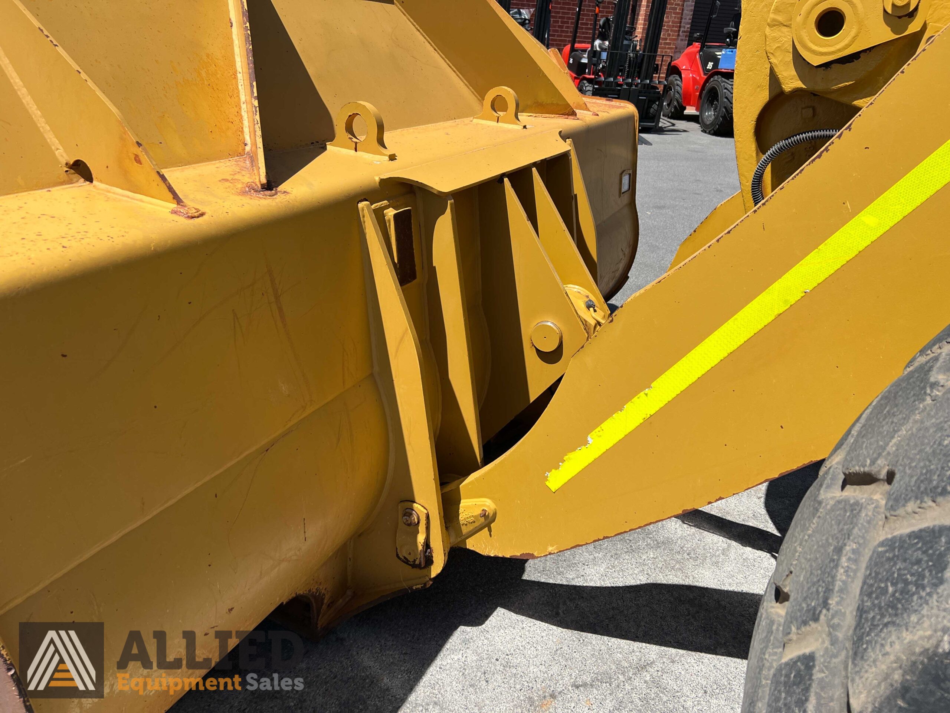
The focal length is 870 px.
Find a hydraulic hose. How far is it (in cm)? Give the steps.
Pixel: (783, 149)
Endpoints: (750, 186), (836, 128)
Apparent size = √((836 - 750)² + (186 - 128)²) = 104 px
Actual size ≈ 25.7 cm
Depth = focal length · actual size / apparent size = 870 · 25.7 / 104 = 215.0 cm
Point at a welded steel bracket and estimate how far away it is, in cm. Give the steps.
Pixel: (413, 535)
Endpoints: (409, 500), (417, 569)
Apparent size = √((417 - 409)² + (569 - 500)²) = 69 px
Actual size ≈ 16.8 cm
Depth = focal length · actual size / apparent size = 870 · 16.8 / 69 = 211.8 cm
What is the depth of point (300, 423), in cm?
185.3
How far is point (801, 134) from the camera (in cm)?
210.7
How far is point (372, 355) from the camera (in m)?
2.016
